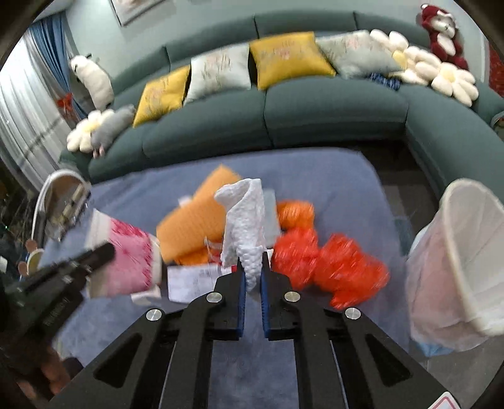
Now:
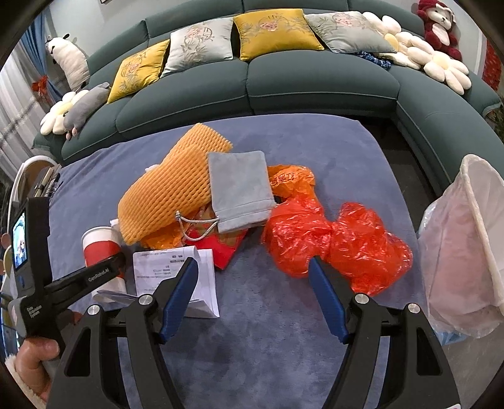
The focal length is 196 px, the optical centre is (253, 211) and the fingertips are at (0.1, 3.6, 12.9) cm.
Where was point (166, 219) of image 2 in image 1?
[197, 243]
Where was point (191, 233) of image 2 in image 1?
[216, 253]
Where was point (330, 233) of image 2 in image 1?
[317, 257]
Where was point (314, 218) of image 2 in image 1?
[307, 246]
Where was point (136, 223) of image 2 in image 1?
[173, 247]
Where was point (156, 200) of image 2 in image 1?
[189, 229]
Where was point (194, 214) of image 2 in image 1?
[218, 239]
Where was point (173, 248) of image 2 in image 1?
[201, 264]
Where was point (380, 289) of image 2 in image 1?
[355, 302]
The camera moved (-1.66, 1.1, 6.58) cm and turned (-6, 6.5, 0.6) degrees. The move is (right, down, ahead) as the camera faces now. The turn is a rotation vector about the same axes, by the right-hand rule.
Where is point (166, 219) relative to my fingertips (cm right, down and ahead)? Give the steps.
In image 1: (197, 243)
Lens distortion: small
With the camera's turn undone = (197, 243) rotated by (6, -6.5, -0.6) degrees = (173, 224)
Disparity in x = 173 − 166 = 7 px, too small to triangulate
Depth by eye ≈ 20.4 cm
Right of the camera ≈ -9.7 cm
Down from the camera ≈ 0.8 cm
From the fingertips = (right, down, depth) − fingertips = (-9.7, 0.8, 20.4) − (0.1, 3.6, 12.9) = (-9.8, -2.8, 7.5) cm
If I closed now, would that point be between the fingertips? no
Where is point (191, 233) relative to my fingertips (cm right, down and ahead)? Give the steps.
In image 1: (216, 253)
Lens distortion: small
With the camera's turn undone = (216, 253) rotated by (6, -6.5, -0.6) degrees = (194, 233)
Disparity in x = 194 − 191 = 3 px, too small to triangulate
Depth by eye ≈ 20.9 cm
Right of the camera ≈ -6.8 cm
Down from the camera ≈ 2.4 cm
From the fingertips = (right, down, depth) − fingertips = (-6.8, 2.4, 20.9) − (0.1, 3.6, 12.9) = (-6.9, -1.2, 8.0) cm
If I closed now, would that point be between the fingertips? no
